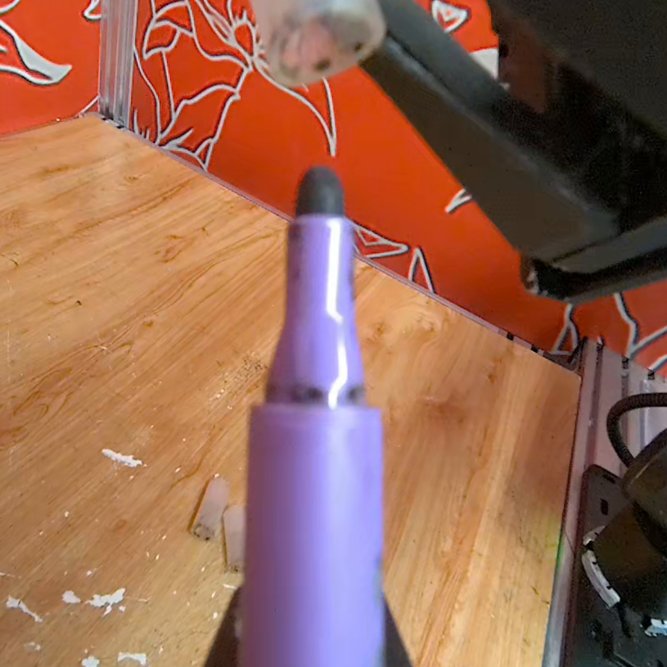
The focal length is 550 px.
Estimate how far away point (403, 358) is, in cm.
53.9
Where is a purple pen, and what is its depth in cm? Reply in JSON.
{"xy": [311, 612], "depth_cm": 5.1}
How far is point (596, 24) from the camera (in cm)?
6.6
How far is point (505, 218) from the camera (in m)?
0.101
